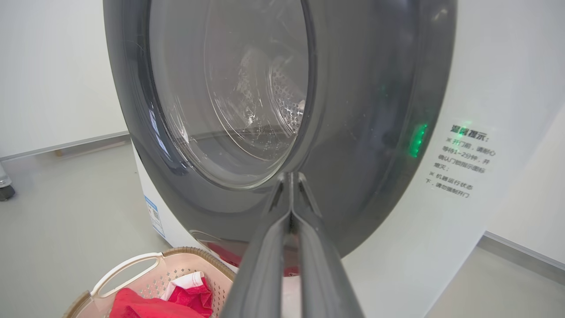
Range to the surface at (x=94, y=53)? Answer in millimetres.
Approx. 817mm.
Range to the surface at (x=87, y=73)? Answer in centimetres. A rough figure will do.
Approx. 82cm.
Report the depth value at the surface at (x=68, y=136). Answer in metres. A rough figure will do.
Approx. 0.82m.
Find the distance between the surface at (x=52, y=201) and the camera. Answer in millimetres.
Approx. 711mm.
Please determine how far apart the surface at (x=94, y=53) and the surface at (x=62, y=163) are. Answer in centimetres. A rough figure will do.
Approx. 47cm.
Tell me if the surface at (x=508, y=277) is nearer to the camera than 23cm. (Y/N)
N.
